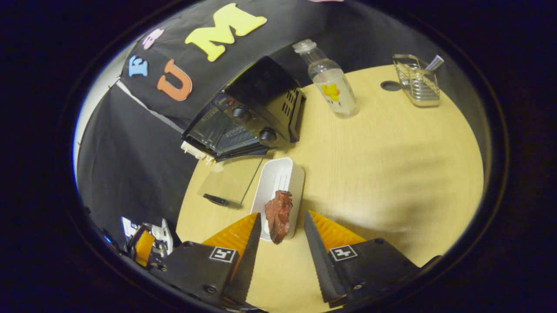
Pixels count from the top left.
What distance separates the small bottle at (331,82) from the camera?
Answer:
About 17.3cm.
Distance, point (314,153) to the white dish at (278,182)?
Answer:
About 9.0cm.
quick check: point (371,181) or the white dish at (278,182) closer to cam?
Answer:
Point (371,181).
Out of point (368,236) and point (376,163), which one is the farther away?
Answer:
Point (376,163).
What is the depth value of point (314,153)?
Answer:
About 25.3cm.
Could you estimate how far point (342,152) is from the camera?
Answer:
About 21.3cm.
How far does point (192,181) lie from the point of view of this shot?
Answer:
About 68.4cm.
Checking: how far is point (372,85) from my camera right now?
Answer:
About 22.4cm.
